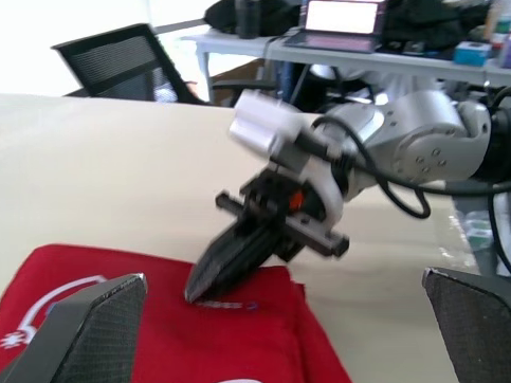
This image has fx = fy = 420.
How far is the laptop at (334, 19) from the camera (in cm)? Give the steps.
Actual size ~ 27.6 cm
Opposite edges: (301, 17), (383, 22)
Size in pixels = sqrt((383 - 301)**2 + (22 - 17)**2) = 82 px
Distance = focal length * actual size / size in pixels = 420 * 27.6 / 82 = 141.4 cm
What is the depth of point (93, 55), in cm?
100.3
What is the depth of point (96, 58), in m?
1.01
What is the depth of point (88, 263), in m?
0.27
